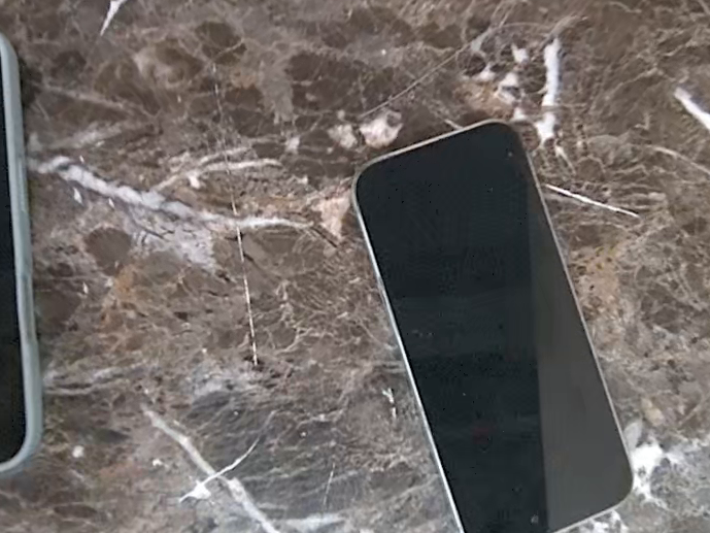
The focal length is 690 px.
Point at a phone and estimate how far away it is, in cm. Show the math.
Position in the image: (500, 360)
Edge pixels: (406, 367), (579, 310)
Apparent size = √((579 − 406)² + (367 − 310)²) = 182 px
Actual size ≈ 6.9 cm
Depth = focal length × actual size / apparent size = 690 × 6.9 / 182 = 26.2 cm
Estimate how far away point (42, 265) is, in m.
0.257
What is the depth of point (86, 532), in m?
0.253
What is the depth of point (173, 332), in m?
0.260
